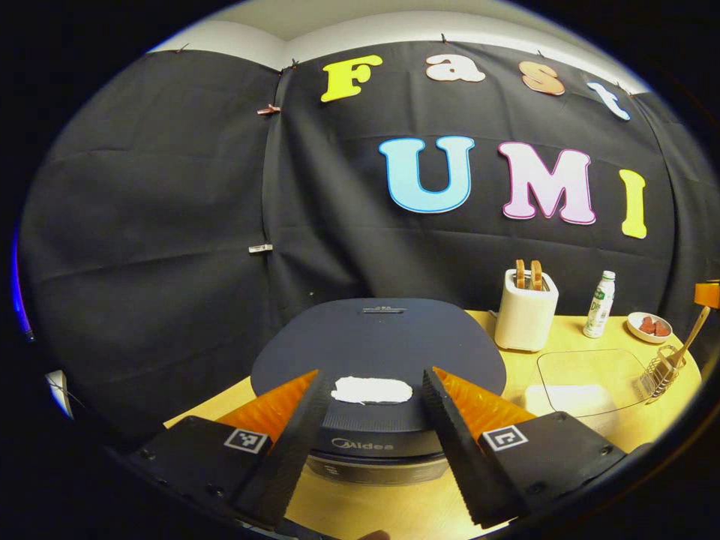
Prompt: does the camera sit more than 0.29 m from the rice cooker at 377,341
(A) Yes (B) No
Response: B

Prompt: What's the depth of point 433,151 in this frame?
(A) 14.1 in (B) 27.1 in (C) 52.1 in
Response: B

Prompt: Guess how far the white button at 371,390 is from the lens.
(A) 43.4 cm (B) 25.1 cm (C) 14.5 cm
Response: C

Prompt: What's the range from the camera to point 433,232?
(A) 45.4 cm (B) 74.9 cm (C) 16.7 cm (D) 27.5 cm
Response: B

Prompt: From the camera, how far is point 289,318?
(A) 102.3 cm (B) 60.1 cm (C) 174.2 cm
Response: A

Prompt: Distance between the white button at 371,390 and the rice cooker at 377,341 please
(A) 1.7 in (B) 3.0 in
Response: B

